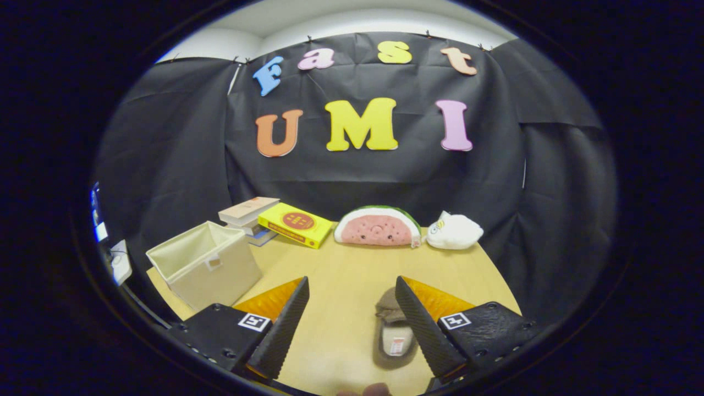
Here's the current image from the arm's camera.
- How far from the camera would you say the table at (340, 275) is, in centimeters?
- 45.1 cm
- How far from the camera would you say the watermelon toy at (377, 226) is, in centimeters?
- 58.2 cm
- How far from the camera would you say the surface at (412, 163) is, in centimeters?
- 80.5 cm
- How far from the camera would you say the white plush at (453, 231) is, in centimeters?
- 50.9 cm
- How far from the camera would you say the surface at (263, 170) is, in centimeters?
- 95.7 cm
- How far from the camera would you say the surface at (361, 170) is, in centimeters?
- 86.4 cm
